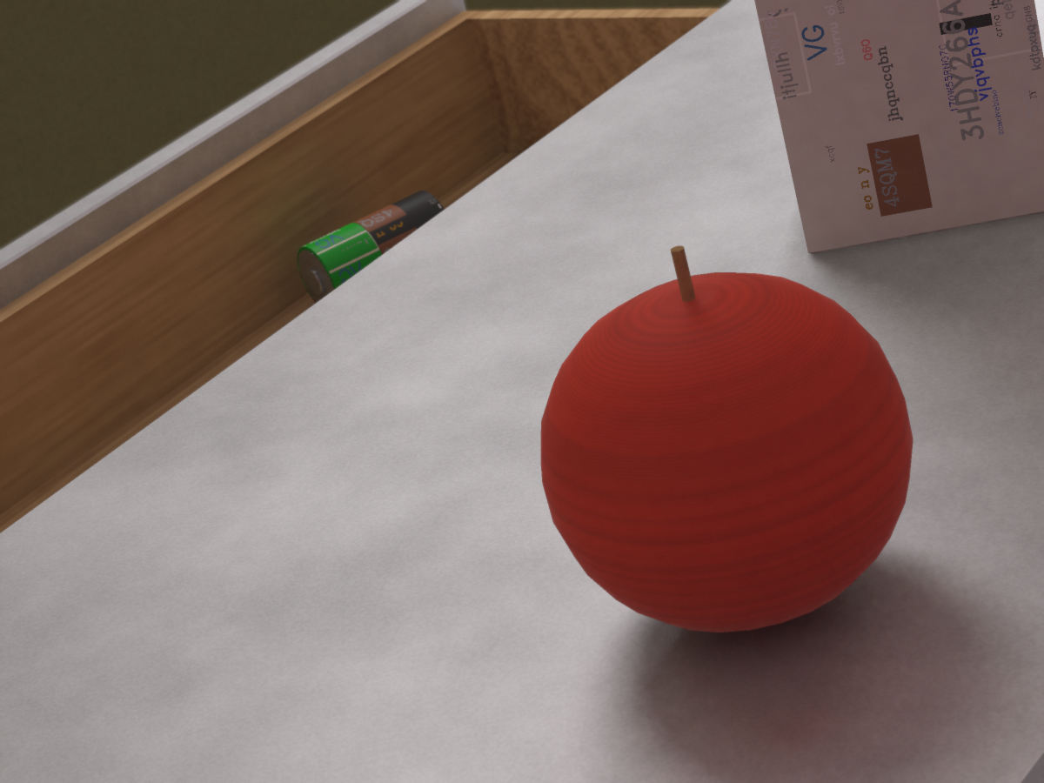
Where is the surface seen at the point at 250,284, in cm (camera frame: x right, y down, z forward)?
(-9.4, -3.7, 87.7)

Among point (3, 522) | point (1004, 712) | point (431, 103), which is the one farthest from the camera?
point (431, 103)

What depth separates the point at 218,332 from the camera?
867 mm

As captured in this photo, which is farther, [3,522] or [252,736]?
[3,522]

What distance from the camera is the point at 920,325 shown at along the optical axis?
1.888 ft

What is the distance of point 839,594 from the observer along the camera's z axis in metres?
0.482

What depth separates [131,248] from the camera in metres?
0.832

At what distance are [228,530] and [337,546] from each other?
33mm

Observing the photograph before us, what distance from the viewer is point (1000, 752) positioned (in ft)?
1.397

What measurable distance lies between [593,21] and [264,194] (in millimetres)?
139

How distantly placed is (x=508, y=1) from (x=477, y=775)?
3338 millimetres

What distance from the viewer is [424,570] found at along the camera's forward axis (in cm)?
53.0

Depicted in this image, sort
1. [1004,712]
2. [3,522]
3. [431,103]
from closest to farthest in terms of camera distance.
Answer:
1. [1004,712]
2. [3,522]
3. [431,103]

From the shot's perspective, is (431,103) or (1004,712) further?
(431,103)

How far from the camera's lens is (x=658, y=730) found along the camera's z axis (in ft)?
1.497

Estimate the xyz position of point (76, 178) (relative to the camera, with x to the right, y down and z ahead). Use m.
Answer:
(-0.652, -0.311, 3.704)

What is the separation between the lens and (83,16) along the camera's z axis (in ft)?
11.858

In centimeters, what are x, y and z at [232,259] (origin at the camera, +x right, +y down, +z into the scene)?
(-9.9, -4.5, 86.9)

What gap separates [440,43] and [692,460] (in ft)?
1.726

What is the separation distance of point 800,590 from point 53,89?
3.306 m

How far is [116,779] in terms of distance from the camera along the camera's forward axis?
0.486 meters

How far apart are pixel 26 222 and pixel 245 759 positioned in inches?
130.58

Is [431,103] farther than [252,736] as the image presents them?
Yes
